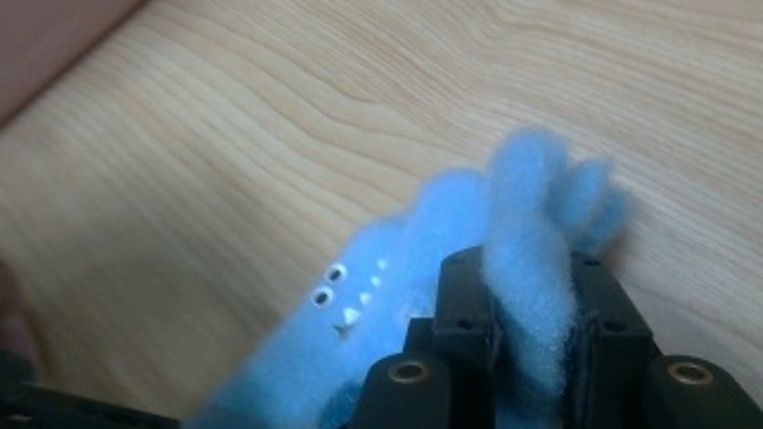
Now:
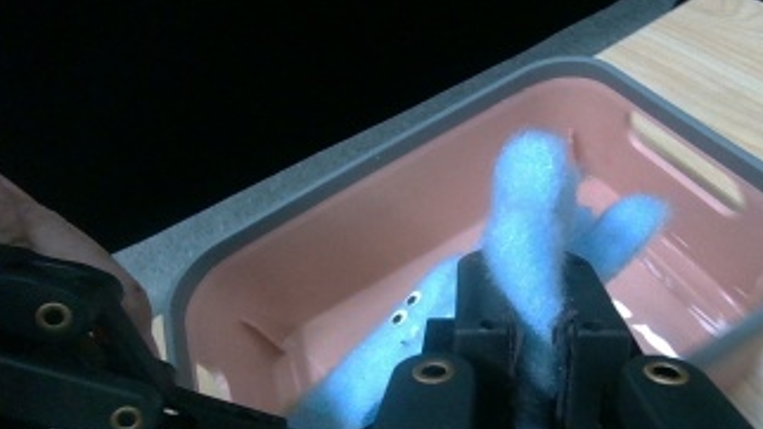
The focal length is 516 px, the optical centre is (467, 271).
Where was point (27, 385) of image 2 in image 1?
moved
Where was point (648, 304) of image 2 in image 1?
out of view
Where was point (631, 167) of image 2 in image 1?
out of view
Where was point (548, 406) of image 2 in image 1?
on the gripper
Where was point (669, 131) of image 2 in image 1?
out of view
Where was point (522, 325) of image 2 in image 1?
moved
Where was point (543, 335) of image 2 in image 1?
moved
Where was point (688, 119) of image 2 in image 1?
out of view
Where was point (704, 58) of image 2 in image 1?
out of view
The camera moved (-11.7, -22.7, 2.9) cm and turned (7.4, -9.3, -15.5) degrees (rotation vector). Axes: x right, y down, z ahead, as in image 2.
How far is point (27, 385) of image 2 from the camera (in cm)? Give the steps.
Same point in image 1: it moved, so can't triangulate
Depth by eye ≈ 9.3 cm
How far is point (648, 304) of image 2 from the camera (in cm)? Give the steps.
Same point in image 1: out of view, so can't triangulate
Depth by eye ≈ 28.4 cm
